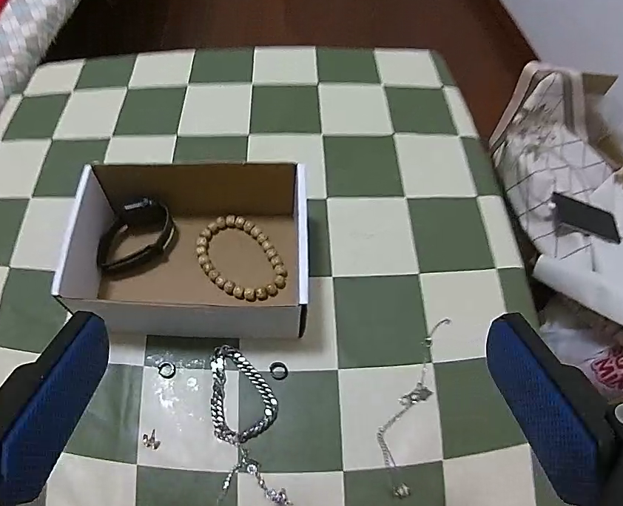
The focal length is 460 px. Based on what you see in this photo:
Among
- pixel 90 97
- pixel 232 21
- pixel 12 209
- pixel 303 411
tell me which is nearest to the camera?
pixel 303 411

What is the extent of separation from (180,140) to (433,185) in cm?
26.3

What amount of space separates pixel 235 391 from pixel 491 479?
0.700 ft

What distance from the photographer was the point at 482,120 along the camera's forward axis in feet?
3.681

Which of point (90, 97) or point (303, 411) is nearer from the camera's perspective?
point (303, 411)

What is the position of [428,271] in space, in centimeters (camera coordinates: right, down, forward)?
(10.3, 1.8, 39.6)

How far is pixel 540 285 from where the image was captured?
0.876 m

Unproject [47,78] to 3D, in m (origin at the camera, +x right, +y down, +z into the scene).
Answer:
(-0.348, -0.219, 0.494)

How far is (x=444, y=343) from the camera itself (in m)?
0.364

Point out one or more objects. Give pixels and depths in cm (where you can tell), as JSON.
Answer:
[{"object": "chunky silver chain bracelet", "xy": [243, 397]}, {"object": "black wristband", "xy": [137, 234], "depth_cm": 39.4}, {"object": "thin silver necklace", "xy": [252, 504]}, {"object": "tiny earring", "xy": [150, 439], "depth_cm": 31.3}, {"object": "phone", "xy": [585, 217], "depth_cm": 72.3}, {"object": "checkered table", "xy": [374, 216], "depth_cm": 41.9}]

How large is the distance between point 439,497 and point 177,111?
0.454 m

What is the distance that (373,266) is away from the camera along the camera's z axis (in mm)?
395

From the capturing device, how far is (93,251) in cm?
35.2

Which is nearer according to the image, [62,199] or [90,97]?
[62,199]

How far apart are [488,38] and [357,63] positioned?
1076 mm

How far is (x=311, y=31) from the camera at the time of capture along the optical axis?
1261 mm

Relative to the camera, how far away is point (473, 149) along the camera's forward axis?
466 mm

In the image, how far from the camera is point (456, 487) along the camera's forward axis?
1.007 feet
